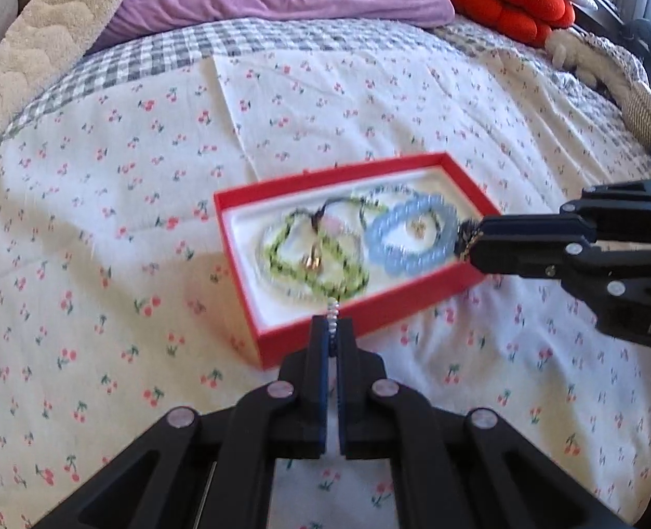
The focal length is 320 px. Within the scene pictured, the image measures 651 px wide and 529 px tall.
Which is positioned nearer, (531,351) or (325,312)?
(325,312)

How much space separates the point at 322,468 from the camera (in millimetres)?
151

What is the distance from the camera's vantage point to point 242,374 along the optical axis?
0.168m

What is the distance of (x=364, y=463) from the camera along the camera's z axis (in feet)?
0.510

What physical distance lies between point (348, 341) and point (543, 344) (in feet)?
0.623

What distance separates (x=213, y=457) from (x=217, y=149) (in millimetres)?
260

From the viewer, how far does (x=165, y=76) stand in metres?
0.265

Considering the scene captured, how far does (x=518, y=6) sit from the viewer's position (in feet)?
1.777

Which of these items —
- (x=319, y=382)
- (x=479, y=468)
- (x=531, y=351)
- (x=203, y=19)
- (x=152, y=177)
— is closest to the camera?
(x=479, y=468)

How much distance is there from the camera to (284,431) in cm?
7.2

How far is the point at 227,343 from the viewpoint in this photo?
0.177m

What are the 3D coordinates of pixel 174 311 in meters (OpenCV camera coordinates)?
(-0.089, 0.028, 0.173)

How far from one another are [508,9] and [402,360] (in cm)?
96.3

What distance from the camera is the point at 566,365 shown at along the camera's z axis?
18.9 centimetres

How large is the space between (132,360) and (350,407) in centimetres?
15.2

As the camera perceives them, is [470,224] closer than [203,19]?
Yes

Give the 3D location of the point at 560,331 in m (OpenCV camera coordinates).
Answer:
(0.194, 0.059, 0.208)

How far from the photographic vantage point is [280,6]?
428mm

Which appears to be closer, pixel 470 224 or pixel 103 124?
pixel 470 224

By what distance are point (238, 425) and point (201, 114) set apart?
0.295 metres

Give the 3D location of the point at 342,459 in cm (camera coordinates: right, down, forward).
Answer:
(0.9, 11.0, 15.5)

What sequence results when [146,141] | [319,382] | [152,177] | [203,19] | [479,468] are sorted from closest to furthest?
[479,468]
[319,382]
[152,177]
[146,141]
[203,19]

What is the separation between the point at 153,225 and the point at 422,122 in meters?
0.281
